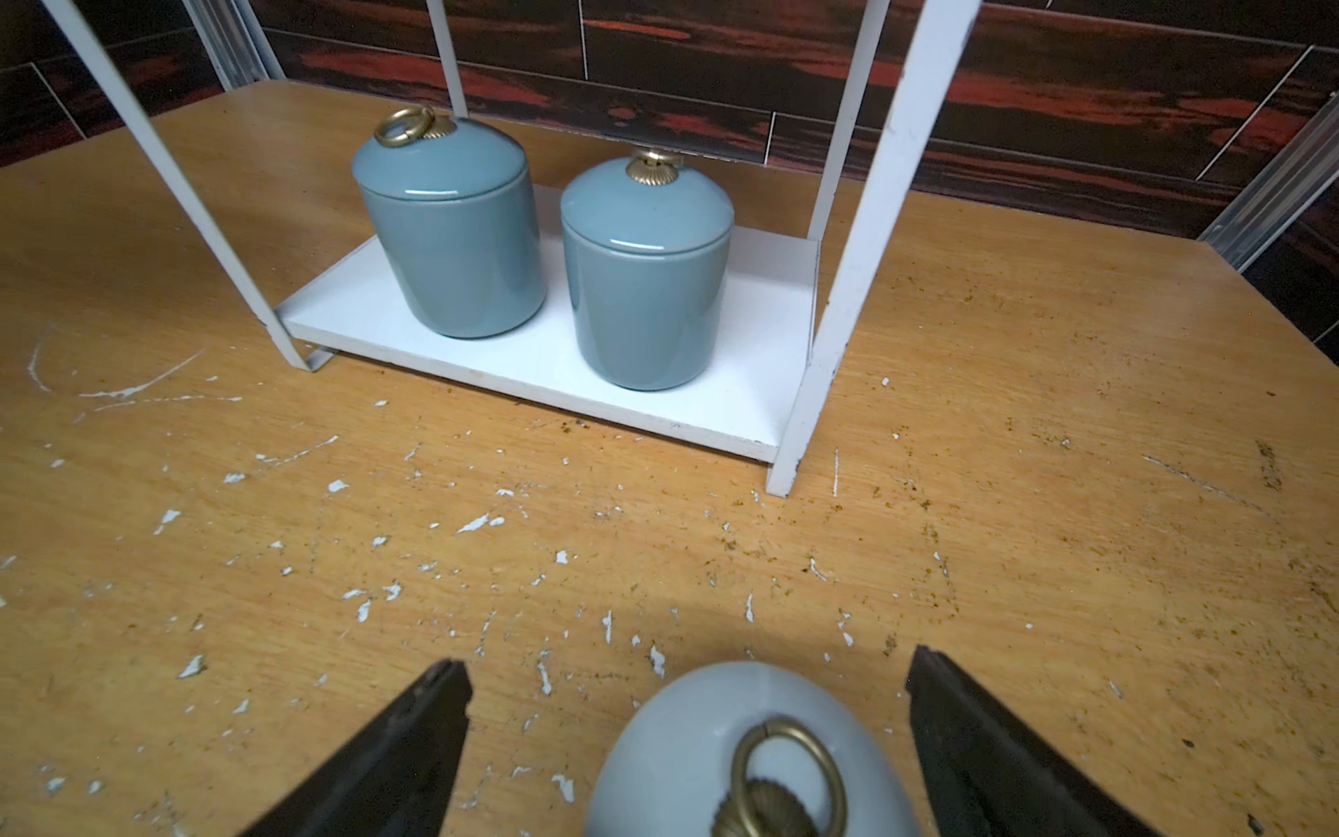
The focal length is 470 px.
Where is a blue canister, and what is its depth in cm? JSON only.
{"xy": [439, 172], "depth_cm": 20.4}
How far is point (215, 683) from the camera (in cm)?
17.9
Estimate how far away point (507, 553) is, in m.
0.220
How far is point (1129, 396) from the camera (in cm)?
32.4
